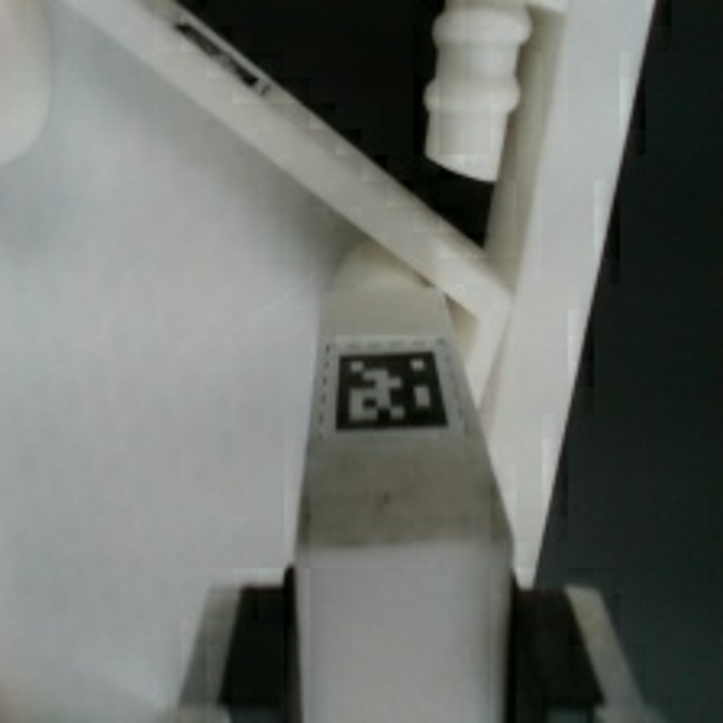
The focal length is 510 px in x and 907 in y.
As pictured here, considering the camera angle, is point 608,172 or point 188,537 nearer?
point 608,172

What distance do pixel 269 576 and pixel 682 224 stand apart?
149 mm

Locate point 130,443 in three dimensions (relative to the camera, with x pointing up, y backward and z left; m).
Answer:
(-0.016, -0.162, 0.075)

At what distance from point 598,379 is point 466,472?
0.114 m

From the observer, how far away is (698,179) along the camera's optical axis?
158 mm

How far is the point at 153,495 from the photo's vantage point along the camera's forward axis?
0.166 m

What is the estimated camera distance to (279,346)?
159mm

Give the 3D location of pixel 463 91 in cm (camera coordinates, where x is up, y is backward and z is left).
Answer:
(3.7, -12.8, -2.4)

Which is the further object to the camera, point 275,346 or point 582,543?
point 582,543

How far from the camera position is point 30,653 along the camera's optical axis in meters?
0.174

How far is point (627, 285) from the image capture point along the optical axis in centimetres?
16.4

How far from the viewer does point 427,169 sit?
15.3cm

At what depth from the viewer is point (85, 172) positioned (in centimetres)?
14.4

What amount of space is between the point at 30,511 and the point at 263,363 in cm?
8.0

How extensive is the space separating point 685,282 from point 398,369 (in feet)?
0.395

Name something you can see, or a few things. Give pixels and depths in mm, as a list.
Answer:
- leg (401,485): 73 mm

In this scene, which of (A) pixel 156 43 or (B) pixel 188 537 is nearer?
(A) pixel 156 43

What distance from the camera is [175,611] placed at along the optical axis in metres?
0.175
